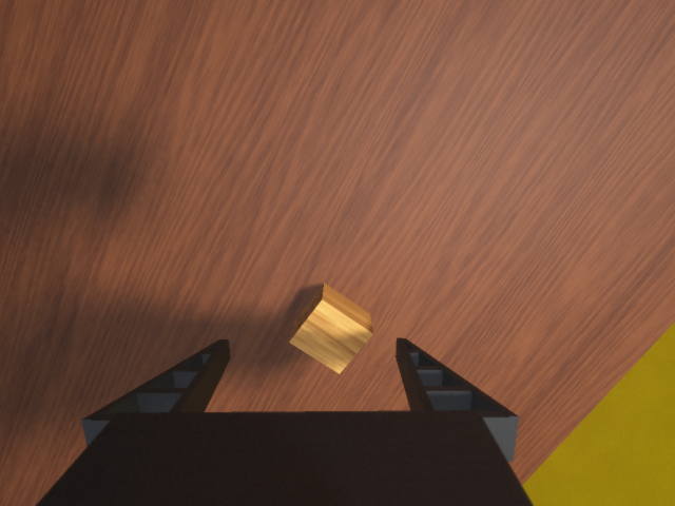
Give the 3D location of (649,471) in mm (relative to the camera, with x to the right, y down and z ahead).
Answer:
(403, 283, 464)

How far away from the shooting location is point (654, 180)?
164mm

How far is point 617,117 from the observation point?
6.16 inches

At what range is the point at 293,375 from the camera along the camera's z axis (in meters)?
0.194

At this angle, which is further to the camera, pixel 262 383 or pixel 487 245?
pixel 262 383

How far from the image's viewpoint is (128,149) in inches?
6.34

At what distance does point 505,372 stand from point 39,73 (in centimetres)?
26.2

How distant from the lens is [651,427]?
1.594 feet

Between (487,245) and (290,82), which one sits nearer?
(290,82)

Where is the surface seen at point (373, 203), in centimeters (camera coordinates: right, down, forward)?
(1.7, -2.3, 16.8)

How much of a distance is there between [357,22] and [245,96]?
0.055m

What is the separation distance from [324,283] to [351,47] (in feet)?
0.345

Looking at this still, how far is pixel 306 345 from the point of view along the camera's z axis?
0.166 m

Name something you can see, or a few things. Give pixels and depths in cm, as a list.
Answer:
- block (331,329): 16.4 cm

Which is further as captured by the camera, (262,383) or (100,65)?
(262,383)

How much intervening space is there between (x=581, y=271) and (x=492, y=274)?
1.73 inches

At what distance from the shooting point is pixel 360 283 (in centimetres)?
17.9

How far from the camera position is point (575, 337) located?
187mm
